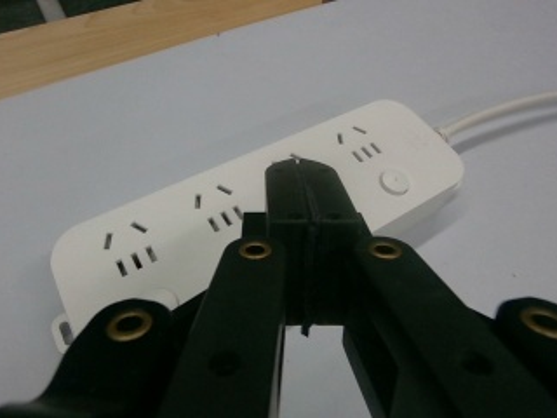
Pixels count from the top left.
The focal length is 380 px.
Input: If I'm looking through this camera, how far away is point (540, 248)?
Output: 221 mm
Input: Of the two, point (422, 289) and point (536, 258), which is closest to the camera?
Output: point (422, 289)
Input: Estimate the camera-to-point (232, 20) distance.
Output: 336 mm
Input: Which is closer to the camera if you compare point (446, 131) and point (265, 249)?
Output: point (265, 249)
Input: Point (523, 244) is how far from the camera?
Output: 221 mm
